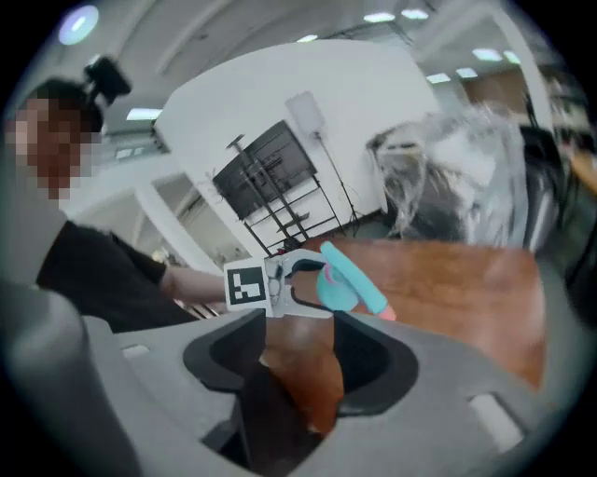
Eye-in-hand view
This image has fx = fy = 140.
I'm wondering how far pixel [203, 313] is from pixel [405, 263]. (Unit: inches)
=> My estimate is 105.3 in.
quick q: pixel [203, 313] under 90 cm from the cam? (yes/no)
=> No.
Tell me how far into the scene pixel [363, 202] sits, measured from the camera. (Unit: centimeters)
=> Approximately 167.5 cm.
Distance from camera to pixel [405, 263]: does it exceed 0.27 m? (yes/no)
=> Yes.
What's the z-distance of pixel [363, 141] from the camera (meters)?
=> 1.322 m or so.
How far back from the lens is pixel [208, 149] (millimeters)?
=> Around 1484 mm.
